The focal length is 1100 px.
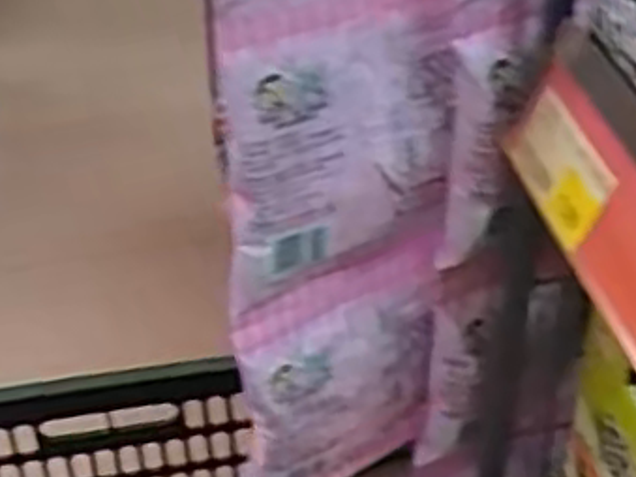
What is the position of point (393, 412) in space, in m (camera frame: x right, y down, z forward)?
(0.037, 0.086, 0.551)

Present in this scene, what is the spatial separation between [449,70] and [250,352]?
14.9 centimetres

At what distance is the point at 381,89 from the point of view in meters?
0.437

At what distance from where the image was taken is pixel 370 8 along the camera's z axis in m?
0.429

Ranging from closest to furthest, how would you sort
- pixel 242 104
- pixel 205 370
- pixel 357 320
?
pixel 242 104 < pixel 357 320 < pixel 205 370

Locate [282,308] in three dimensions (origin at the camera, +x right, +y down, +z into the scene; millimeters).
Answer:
(-15, 30, 482)

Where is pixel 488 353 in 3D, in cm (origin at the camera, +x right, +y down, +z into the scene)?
(8.3, 5.6, 53.2)

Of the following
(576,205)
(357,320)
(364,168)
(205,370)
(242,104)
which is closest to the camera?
(576,205)

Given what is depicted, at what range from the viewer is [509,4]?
41.8cm

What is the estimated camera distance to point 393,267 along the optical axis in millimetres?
514

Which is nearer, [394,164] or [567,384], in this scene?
[394,164]

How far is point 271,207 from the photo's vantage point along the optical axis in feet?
1.431

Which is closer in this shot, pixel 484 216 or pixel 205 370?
pixel 484 216

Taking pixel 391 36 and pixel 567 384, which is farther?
pixel 567 384

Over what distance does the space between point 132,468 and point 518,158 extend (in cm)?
67.8

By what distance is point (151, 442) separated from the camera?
97.3 centimetres

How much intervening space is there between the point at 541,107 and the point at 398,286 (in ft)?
0.490

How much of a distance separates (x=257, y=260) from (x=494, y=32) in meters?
0.131

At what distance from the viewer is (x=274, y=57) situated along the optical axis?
41.2 centimetres

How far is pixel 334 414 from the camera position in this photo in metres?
0.521

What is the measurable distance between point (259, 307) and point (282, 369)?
37mm

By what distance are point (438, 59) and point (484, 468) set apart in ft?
0.783

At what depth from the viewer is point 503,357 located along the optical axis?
1.753 feet
